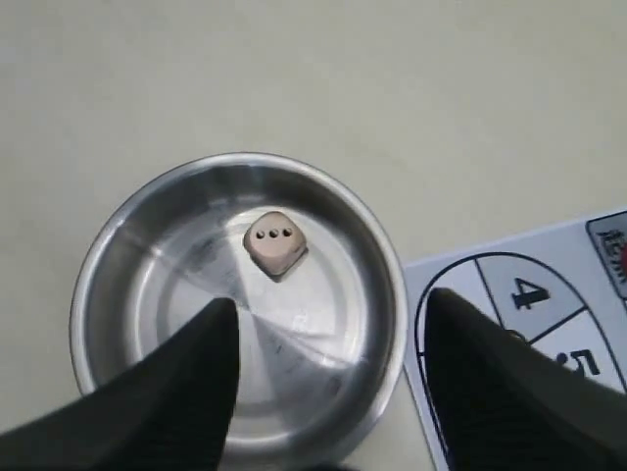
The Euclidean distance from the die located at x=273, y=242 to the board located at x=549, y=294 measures 6.9 in.
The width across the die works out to 1.4 in.
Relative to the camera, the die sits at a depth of 11.4 in.
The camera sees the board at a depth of 12.0 in.
